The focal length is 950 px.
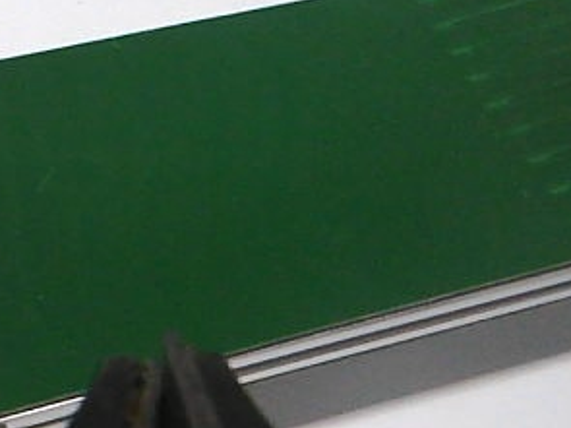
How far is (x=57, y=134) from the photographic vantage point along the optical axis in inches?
13.50

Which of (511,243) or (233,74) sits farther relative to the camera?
(233,74)

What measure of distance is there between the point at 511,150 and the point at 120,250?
15.0cm

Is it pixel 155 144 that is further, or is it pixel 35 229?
pixel 155 144

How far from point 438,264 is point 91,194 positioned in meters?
0.121

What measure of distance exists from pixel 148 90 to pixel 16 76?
0.052 m

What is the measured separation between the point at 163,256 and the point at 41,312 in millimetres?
45

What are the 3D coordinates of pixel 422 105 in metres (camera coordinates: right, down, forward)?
(0.052, -0.041, 0.372)

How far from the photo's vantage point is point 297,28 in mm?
390

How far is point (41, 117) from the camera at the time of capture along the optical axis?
0.347 m

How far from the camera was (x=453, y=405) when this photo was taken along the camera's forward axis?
378 millimetres

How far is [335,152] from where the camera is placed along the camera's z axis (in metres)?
0.354

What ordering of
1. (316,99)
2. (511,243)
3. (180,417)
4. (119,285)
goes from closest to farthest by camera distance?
(180,417) < (119,285) < (511,243) < (316,99)

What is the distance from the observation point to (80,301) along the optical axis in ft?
0.995

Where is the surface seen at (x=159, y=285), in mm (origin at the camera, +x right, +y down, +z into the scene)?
(-41, 24, 311)

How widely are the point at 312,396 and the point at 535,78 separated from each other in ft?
0.494

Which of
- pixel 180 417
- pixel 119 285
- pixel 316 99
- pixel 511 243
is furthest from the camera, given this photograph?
pixel 316 99

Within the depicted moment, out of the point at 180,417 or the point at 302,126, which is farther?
the point at 302,126

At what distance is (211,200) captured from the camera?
33.4 centimetres

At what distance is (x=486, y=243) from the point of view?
337mm

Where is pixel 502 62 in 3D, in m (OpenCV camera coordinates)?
(0.084, -0.060, 0.391)

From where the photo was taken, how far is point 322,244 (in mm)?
328

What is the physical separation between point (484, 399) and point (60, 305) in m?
0.173
